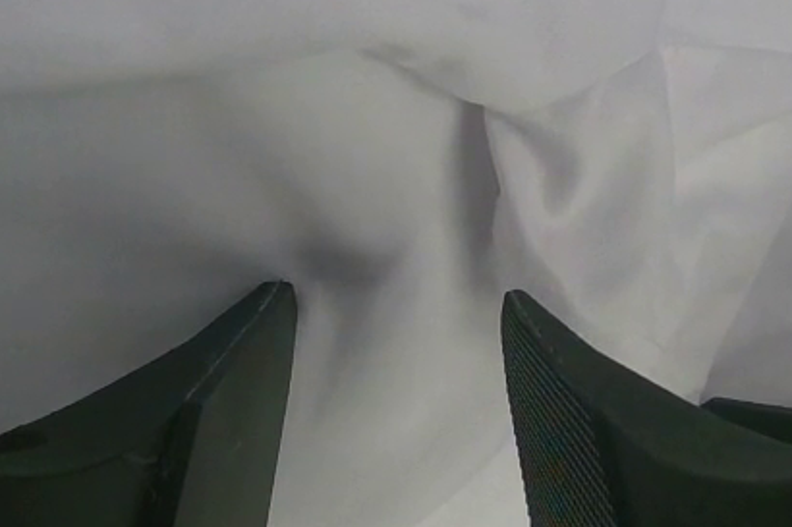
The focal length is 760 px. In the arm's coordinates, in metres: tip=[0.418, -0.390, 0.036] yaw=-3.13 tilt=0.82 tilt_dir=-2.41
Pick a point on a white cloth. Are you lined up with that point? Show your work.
White cloth: pixel (410, 31)
Where the gripper would land, going straight down: (349, 280)
Gap right in the picture: about 0.013 m
Gap up in the picture: about 0.050 m
Picture right, in the arm's axes = (cos(yaw), sin(yaw)) = (cos(-3.13), sin(-3.13)) = (-1.000, -0.012)
Picture up, in the arm's axes = (-sin(yaw), cos(yaw)) = (0.012, -1.000)
Move = gap right * picture right + gap up * picture up = 0.013 * (-1.000, -0.012) + 0.050 * (0.012, -1.000) = (-0.012, -0.050) m
Goal = tip + move = (0.418, -0.390) + (-0.012, -0.050) = (0.406, -0.440) m
Length of the move = sqrt((-0.012)^2 + (-0.050)^2) = 0.051 m
Lined up (within 0.02 m)? 0.051 >= 0.02, so no
